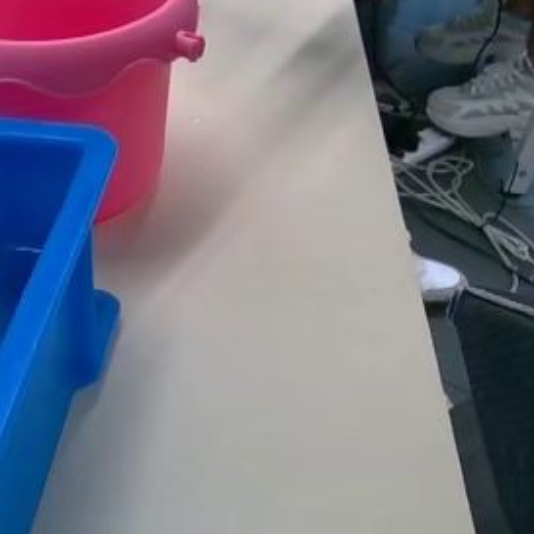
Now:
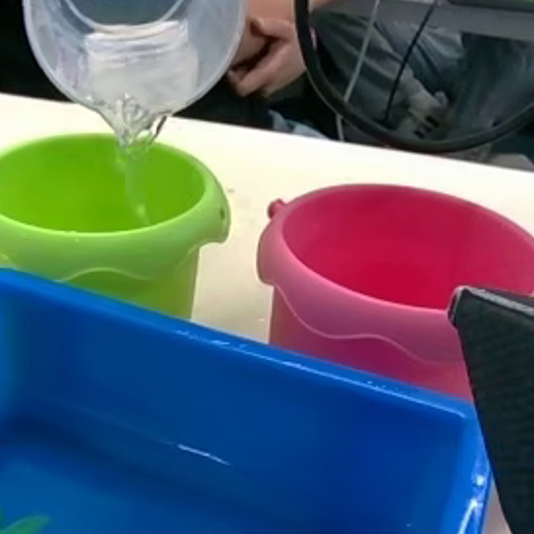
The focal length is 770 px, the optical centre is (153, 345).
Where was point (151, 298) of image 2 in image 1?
out of view
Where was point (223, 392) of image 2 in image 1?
out of view
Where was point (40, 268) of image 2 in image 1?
out of view
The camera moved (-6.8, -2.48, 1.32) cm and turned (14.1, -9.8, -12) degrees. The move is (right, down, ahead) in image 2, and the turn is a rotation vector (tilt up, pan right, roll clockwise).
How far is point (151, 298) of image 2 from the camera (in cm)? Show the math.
Same point in image 1: out of view, so can't triangulate
Depth by eye ≈ 32.7 cm
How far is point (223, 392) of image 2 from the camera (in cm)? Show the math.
Same point in image 1: out of view, so can't triangulate
Depth by eye ≈ 27.6 cm
